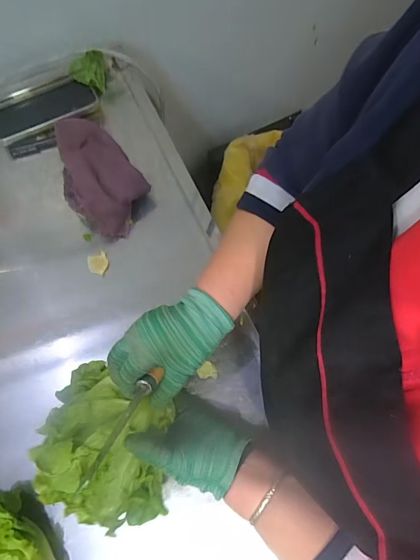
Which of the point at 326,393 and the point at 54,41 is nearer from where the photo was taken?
the point at 326,393

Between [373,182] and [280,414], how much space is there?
17.2 centimetres

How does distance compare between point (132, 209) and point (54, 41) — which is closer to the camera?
point (132, 209)

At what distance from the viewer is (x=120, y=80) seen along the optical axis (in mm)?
654

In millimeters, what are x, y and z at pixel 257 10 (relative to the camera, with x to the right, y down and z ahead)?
(85, -488, 768)

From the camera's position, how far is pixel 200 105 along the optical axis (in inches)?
38.20

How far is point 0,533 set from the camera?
33.5 centimetres

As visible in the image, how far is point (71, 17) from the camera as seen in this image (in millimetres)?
675

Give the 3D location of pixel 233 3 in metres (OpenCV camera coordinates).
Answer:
(0.039, -0.469, 0.720)

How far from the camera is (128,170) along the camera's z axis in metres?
0.540

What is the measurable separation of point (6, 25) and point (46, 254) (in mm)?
554

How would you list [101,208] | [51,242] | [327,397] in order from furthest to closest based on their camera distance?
[51,242]
[101,208]
[327,397]

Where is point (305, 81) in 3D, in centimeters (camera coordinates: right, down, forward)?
(24.2, -48.7, 103.0)

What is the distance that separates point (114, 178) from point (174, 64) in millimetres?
429

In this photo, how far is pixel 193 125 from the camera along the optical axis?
3.354ft

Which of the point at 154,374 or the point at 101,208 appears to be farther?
the point at 101,208

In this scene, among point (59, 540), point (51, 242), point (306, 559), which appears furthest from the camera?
point (51, 242)

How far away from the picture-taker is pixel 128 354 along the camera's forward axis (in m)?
0.336

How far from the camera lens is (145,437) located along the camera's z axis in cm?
32.7

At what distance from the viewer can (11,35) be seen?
698 millimetres

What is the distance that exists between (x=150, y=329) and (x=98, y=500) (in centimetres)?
17.3

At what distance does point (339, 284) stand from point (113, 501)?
0.286 metres

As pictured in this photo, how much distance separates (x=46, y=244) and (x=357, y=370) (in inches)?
38.81
